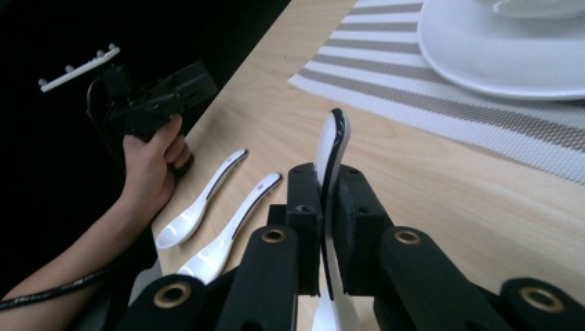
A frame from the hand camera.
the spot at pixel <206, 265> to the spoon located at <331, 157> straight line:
20.1 cm
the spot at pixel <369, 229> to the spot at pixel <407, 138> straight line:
14.9 cm
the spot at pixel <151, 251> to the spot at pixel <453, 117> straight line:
39.0 cm
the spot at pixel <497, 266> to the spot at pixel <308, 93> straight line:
23.0 cm
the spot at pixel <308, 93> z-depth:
31.5 cm
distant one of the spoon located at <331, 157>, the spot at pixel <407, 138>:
The spot at pixel <407, 138>
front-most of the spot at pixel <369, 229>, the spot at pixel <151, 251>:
The spot at pixel <369, 229>
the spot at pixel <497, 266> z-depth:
13.7 cm
